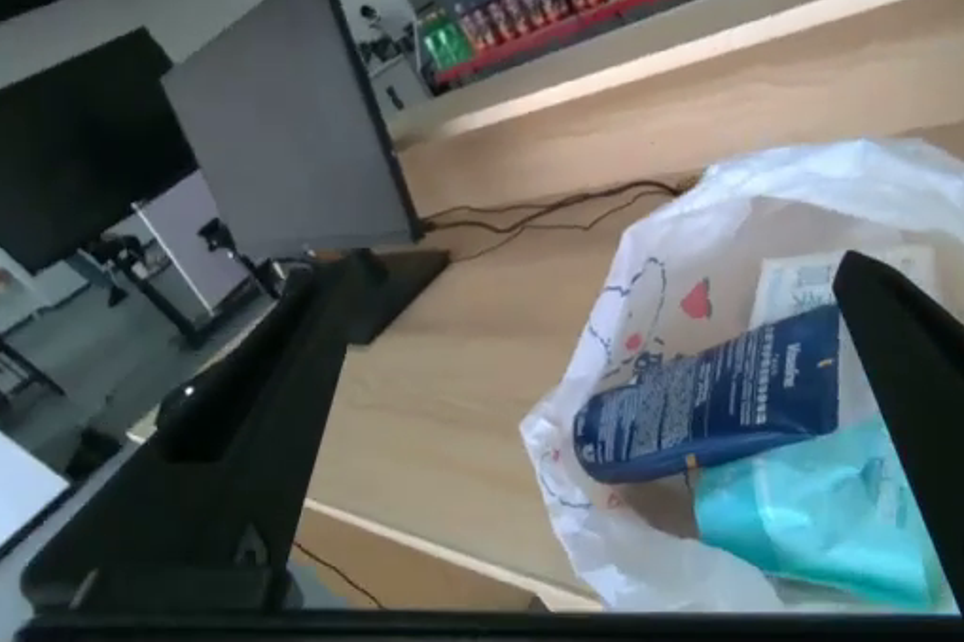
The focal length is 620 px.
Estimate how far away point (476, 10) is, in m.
2.255
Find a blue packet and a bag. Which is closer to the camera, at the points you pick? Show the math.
Blue packet: at (737, 398), depth ≈ 30.3 cm
Bag: at (847, 196), depth ≈ 33.9 cm
Compare the depths: 30.3 < 33.9
Answer: blue packet
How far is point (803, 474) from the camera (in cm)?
27.4
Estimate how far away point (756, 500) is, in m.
0.279
